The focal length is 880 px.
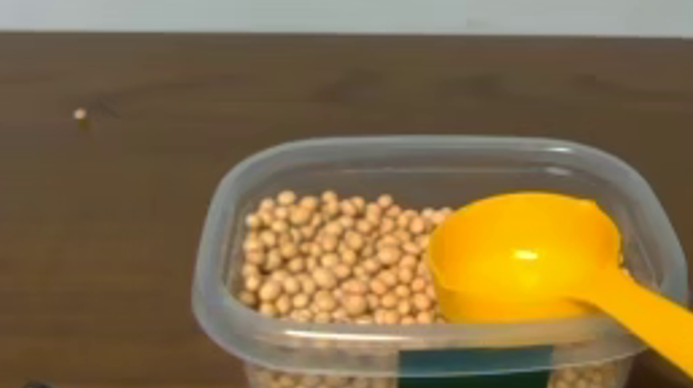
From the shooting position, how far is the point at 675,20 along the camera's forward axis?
0.603 metres

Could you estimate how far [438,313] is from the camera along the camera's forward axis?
304 mm

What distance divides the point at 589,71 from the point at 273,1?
217 mm

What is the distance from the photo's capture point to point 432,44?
60.1 centimetres

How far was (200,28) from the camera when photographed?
0.616 metres

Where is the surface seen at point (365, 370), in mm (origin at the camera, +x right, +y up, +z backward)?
(6, -50, -254)

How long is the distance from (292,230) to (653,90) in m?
0.311

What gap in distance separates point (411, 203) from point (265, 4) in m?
0.301

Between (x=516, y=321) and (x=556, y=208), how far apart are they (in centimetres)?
5.9

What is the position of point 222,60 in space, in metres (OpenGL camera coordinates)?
(-0.077, 0.086, -0.584)

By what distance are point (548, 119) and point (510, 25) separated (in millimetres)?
126

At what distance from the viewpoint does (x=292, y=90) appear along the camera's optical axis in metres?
0.544

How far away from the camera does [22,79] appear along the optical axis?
0.567m

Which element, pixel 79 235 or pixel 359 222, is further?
pixel 79 235

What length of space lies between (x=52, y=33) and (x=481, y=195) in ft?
1.267

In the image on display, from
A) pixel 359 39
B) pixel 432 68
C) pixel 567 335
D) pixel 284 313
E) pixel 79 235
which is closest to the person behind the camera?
pixel 567 335

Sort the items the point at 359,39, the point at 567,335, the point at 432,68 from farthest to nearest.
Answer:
1. the point at 359,39
2. the point at 432,68
3. the point at 567,335

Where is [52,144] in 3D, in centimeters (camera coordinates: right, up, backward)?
(-15.3, 2.7, -49.8)

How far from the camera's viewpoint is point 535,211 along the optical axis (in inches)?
11.93

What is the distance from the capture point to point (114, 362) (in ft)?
1.165

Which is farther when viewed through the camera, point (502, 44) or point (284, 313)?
point (502, 44)

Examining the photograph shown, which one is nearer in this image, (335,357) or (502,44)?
(335,357)

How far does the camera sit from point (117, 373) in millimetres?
351
